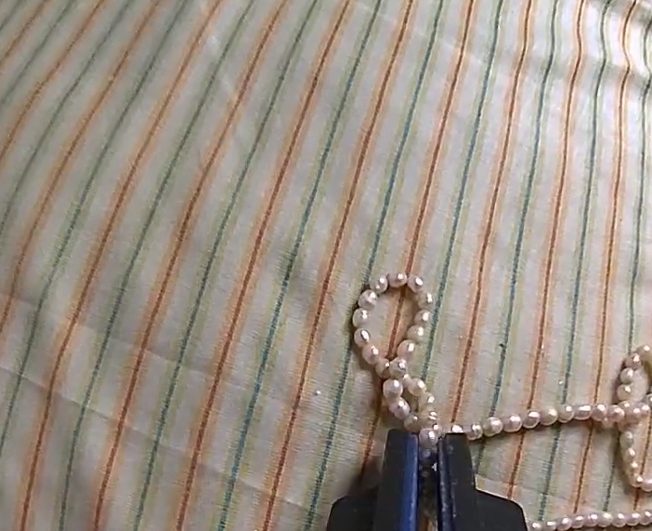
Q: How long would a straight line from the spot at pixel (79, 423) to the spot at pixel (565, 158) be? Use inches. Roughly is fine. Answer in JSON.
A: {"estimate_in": 6}
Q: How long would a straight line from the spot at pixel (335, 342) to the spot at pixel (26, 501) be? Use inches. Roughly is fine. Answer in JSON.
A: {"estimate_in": 3}
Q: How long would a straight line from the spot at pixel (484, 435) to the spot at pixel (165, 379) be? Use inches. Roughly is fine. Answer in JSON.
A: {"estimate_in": 3}
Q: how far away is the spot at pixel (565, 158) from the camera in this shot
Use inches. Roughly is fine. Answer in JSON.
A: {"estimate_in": 6}
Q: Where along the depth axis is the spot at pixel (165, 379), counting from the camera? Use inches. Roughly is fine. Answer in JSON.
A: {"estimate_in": 5}
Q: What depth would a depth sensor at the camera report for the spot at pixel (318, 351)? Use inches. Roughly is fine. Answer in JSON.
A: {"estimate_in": 5}
